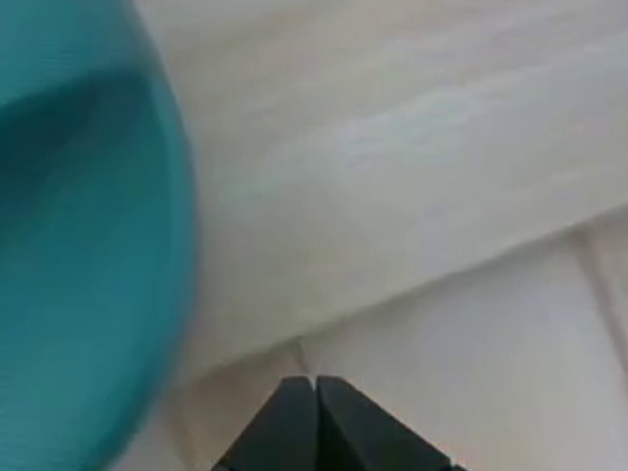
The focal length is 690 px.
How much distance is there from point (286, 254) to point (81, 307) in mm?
45

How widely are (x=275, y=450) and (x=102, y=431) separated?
44 millimetres

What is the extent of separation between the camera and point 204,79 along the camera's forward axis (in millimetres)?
143

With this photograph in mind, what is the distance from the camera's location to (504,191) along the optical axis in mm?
141

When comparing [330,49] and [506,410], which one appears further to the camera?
[506,410]

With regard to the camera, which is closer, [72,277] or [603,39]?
[72,277]

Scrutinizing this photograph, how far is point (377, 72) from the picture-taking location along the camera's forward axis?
14.4 cm

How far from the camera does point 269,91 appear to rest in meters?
0.143

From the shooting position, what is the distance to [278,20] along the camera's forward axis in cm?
14.6

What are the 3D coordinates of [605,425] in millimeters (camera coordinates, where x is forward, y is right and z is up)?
(180, 74, -49)

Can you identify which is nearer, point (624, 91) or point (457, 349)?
point (624, 91)

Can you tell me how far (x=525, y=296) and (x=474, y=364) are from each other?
22 millimetres

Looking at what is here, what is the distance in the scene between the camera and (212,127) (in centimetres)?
14.1

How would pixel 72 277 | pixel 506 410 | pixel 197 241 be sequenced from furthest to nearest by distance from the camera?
1. pixel 506 410
2. pixel 197 241
3. pixel 72 277

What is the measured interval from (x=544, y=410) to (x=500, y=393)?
1.2 centimetres

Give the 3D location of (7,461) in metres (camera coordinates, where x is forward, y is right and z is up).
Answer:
(0.102, -0.049, -0.036)

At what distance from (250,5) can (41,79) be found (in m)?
0.066

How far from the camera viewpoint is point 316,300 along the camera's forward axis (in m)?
0.136

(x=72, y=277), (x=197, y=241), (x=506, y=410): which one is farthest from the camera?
(x=506, y=410)

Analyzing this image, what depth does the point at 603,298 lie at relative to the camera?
0.185 metres

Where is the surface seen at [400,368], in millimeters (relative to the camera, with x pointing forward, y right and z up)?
(181, 22, -35)

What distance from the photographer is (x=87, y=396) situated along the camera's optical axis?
0.106 metres

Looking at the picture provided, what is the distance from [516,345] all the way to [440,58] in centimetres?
7.9
